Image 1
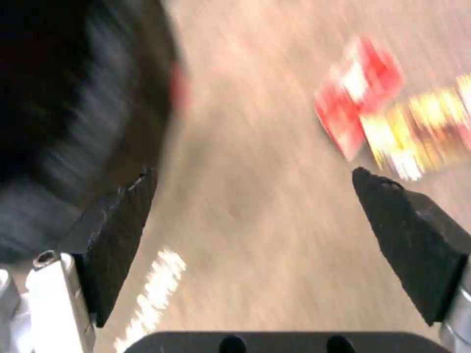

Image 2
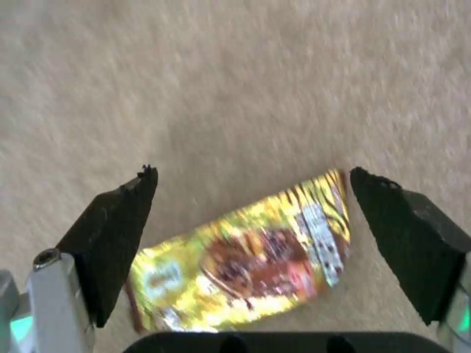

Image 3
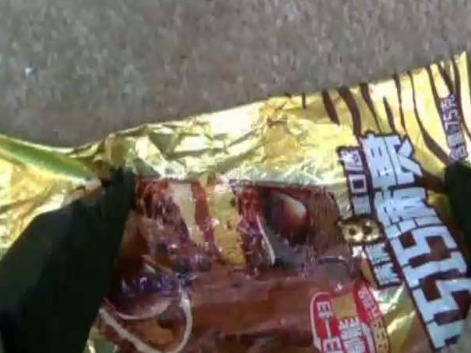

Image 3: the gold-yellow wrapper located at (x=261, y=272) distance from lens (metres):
0.108
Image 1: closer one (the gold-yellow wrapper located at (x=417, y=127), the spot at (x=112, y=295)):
spot at (x=112, y=295)
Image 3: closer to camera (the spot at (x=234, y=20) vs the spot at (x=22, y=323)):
spot at (x=22, y=323)
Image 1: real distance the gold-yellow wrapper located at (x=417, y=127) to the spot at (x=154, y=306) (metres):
0.489
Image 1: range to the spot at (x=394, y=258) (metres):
0.094
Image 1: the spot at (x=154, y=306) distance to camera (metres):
0.410
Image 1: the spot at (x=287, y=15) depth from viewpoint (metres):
0.548
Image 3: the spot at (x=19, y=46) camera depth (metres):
0.117
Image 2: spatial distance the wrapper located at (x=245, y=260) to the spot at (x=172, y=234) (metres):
0.072
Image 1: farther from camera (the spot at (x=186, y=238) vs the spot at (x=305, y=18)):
spot at (x=305, y=18)
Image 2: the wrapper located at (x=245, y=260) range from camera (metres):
0.207
